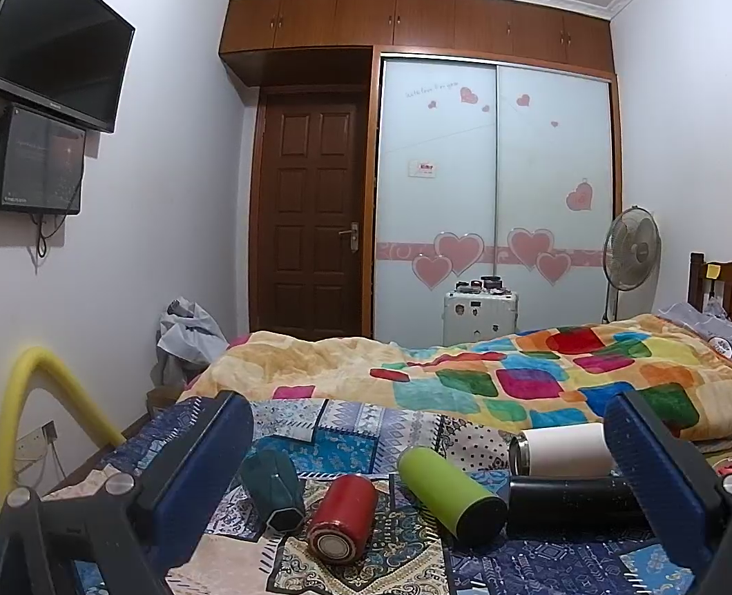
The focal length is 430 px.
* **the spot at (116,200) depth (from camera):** 1.52 meters.
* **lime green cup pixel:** (450,493)
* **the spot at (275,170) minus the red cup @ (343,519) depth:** 2.61 meters.
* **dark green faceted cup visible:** Yes.
